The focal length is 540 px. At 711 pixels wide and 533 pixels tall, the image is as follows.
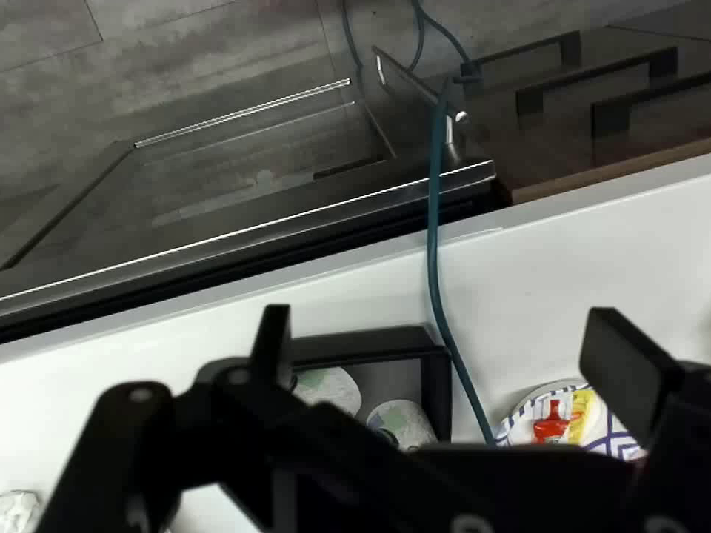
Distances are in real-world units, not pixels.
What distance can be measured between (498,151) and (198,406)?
1.723 feet

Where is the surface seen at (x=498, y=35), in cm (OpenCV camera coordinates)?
(31.0, -50.5, 120.2)

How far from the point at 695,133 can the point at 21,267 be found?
668 millimetres

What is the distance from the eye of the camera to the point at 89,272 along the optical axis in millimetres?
498

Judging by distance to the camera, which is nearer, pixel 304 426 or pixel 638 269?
pixel 304 426

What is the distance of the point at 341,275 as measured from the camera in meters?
0.466

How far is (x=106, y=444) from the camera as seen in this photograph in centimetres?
9.2

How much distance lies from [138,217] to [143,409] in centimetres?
66.2

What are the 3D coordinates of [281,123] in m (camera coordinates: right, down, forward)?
(-0.137, -0.265, 1.005)

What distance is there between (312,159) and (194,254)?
0.317 metres

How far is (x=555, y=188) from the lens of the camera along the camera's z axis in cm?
49.2

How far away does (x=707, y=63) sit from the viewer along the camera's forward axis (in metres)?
0.578

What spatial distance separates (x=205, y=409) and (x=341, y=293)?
14.30 inches

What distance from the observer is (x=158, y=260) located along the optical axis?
1.631 feet

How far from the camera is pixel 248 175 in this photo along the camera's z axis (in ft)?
2.514

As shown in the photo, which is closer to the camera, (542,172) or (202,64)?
(542,172)

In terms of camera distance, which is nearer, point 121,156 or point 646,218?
point 646,218

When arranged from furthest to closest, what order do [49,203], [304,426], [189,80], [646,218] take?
1. [189,80]
2. [49,203]
3. [646,218]
4. [304,426]

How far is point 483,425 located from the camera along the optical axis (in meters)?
0.506

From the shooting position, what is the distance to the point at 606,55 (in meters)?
0.825

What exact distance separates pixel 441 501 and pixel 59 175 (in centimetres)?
138.8

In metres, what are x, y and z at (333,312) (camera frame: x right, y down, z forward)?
(-0.020, 0.040, 0.481)

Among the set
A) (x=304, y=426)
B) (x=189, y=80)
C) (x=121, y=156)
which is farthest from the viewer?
(x=189, y=80)
